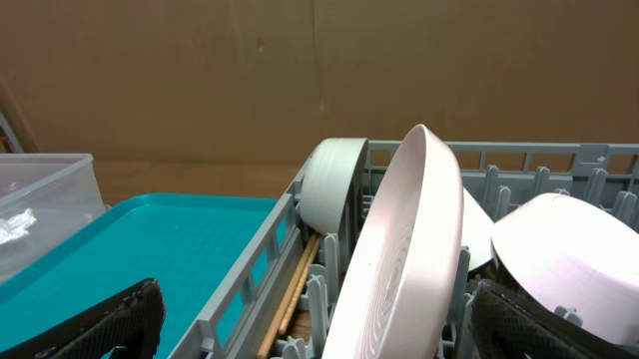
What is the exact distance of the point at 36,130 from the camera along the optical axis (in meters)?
0.802

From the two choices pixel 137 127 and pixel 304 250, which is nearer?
pixel 304 250

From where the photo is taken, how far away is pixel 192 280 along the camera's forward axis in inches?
14.48

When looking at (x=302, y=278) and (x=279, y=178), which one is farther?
(x=279, y=178)

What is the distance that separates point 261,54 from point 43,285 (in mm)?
458

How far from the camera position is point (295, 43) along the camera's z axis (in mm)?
555

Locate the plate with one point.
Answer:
[400,260]

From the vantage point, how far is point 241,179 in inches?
24.38

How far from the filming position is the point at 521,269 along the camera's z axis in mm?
236

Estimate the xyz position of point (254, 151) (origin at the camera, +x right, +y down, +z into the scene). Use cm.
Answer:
(-13.0, -5.6, 67.3)

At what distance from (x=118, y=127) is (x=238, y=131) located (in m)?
0.299

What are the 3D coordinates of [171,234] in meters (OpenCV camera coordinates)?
(-0.204, 0.080, 0.454)

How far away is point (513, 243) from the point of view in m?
0.252

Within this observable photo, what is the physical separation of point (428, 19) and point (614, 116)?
12.72 inches

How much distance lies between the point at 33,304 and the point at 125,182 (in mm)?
328

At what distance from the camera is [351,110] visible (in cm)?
58.6

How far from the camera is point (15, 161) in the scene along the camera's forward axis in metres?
0.508

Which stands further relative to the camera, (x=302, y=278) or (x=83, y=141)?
(x=83, y=141)
